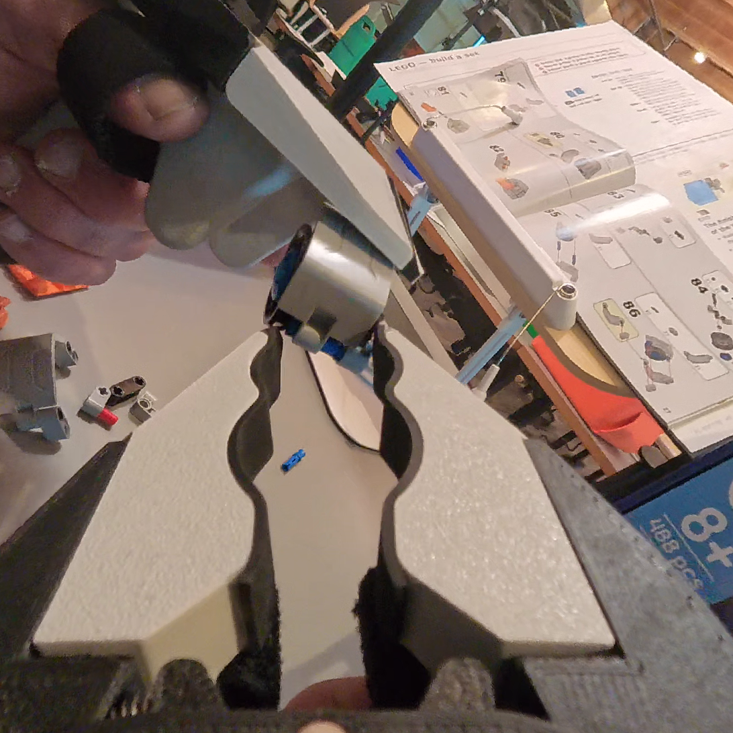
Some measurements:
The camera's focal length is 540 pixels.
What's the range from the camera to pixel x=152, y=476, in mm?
~82 millimetres
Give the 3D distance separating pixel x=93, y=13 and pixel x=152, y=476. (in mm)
~128 millimetres
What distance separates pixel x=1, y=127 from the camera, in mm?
~176 millimetres
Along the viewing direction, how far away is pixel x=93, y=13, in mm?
~139 millimetres
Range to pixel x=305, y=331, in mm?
~139 millimetres
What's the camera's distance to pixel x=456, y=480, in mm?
~86 millimetres
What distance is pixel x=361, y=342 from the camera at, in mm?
~144 millimetres
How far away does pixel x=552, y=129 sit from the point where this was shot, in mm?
~480 millimetres
